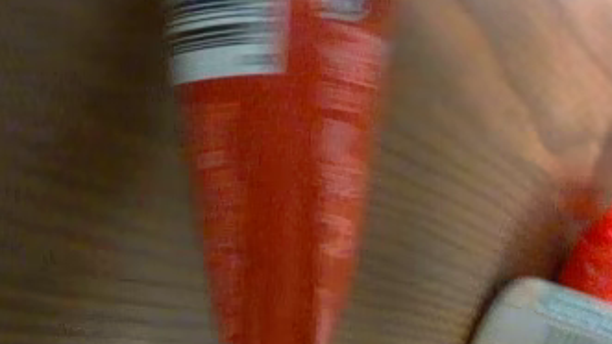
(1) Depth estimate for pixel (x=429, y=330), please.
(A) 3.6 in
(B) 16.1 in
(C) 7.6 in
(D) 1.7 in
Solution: (C)
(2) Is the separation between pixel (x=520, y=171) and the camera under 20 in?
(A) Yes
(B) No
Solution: (A)
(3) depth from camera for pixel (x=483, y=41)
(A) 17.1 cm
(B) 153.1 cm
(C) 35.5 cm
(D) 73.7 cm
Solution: (A)
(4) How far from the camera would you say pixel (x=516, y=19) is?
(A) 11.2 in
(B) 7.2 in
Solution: (B)
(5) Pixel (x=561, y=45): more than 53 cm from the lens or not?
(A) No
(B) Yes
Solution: (A)
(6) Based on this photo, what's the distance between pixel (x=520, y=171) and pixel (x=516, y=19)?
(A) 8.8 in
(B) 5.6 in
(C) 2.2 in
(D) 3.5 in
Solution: (C)
